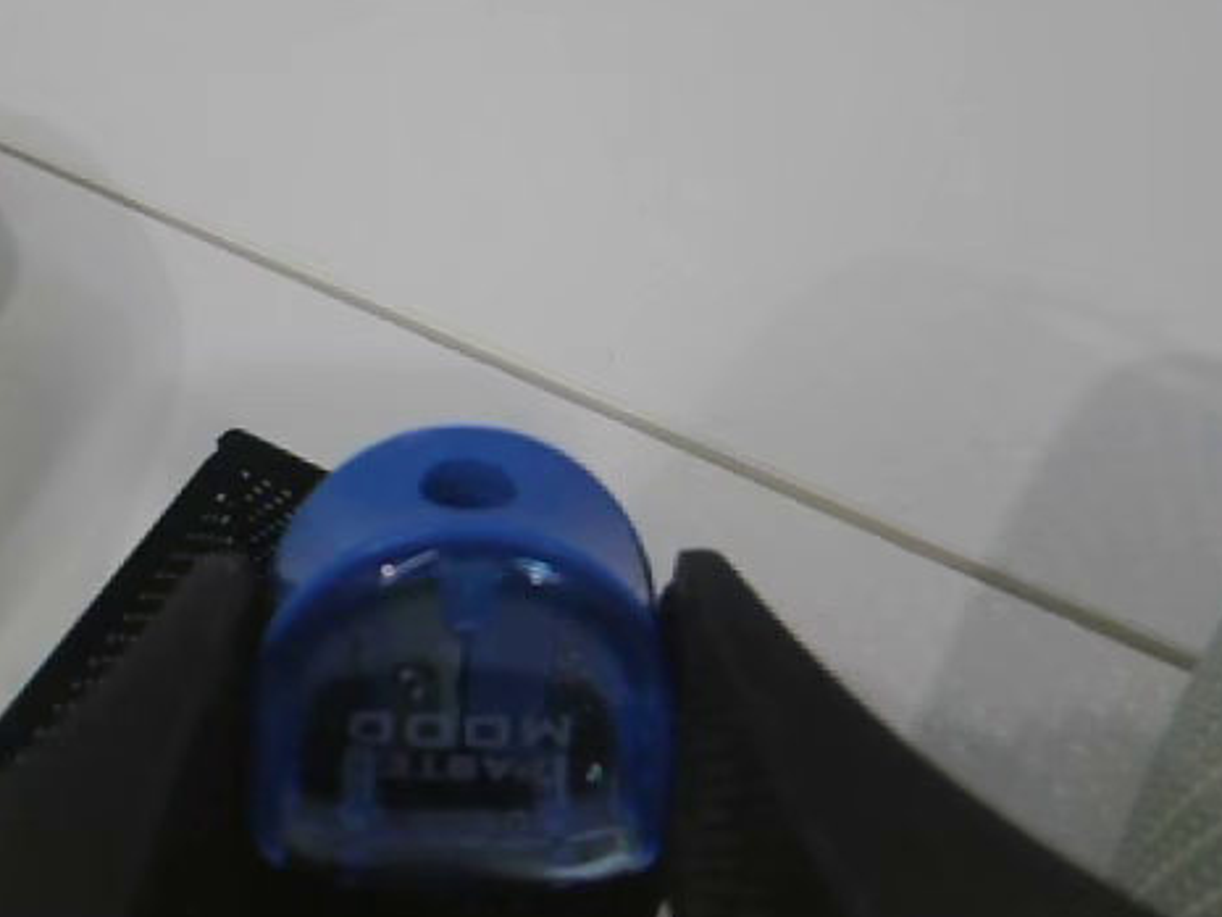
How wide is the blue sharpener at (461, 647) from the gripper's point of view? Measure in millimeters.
31 mm
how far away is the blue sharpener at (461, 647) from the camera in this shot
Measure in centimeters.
9.9 cm
